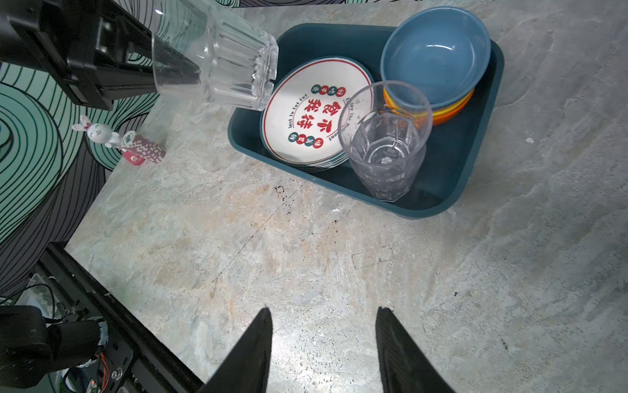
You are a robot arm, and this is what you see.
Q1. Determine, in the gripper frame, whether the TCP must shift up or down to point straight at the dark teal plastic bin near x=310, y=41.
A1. up

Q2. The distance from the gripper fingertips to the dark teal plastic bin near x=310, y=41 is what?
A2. 436 mm

